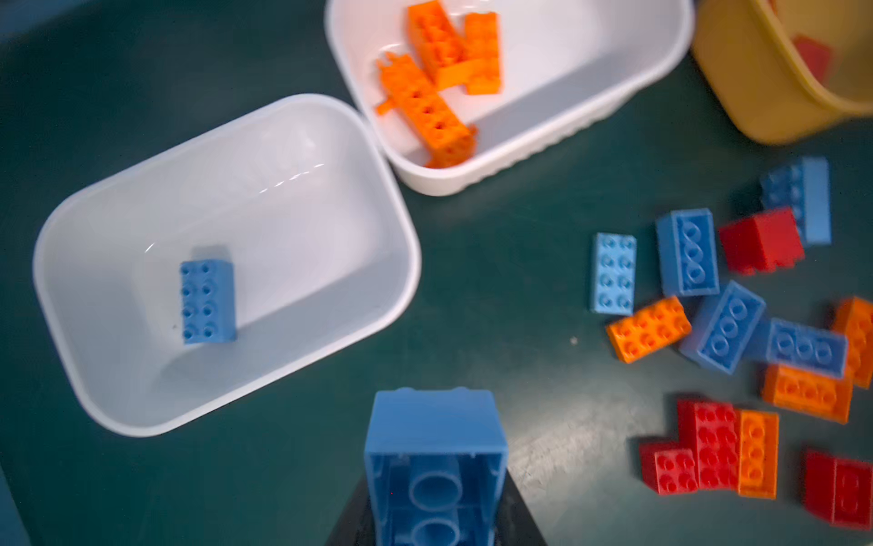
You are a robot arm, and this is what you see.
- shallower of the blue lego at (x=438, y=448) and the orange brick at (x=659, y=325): the blue lego
